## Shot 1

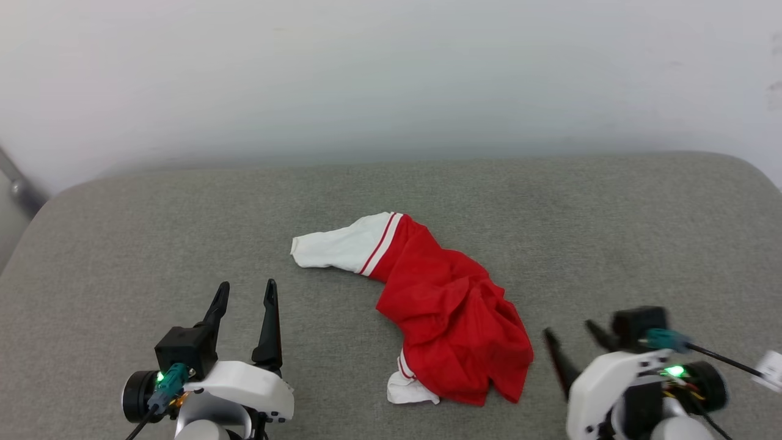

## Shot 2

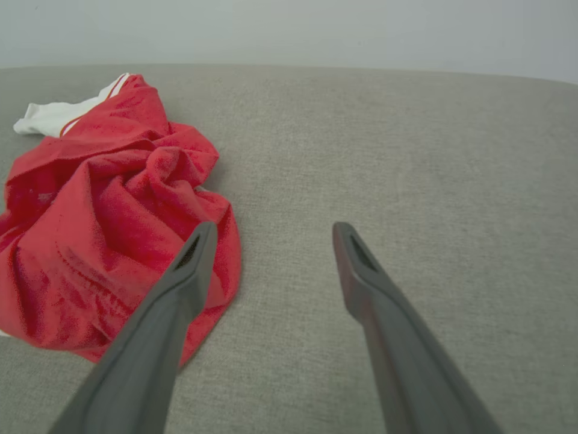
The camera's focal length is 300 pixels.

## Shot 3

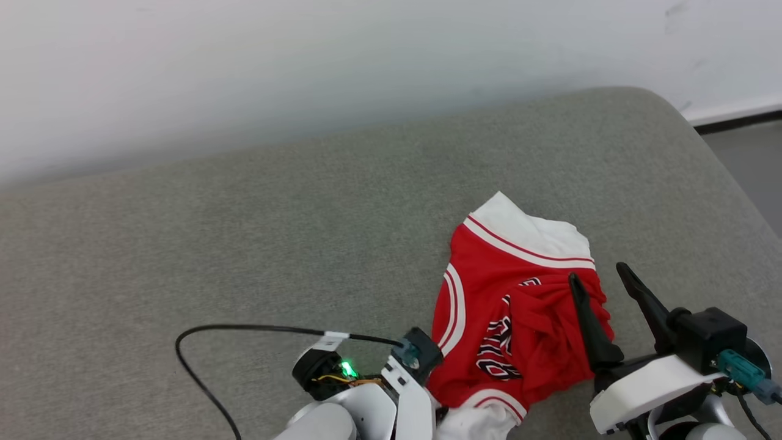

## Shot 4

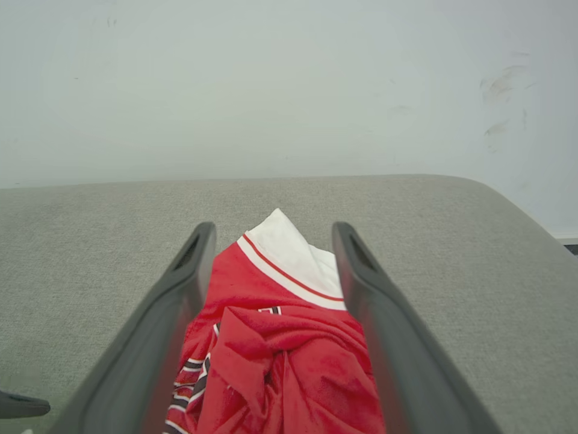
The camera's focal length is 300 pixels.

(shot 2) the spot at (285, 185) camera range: 24.2 centimeters
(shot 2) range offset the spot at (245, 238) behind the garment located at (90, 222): 7.7 centimeters
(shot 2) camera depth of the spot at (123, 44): 55.0 centimeters
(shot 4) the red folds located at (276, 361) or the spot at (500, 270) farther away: the spot at (500, 270)
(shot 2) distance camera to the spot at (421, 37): 49.4 centimeters
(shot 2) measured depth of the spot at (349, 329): 18.1 centimeters
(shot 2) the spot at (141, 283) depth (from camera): 14.1 centimeters
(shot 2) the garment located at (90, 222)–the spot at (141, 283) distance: 3.9 centimeters
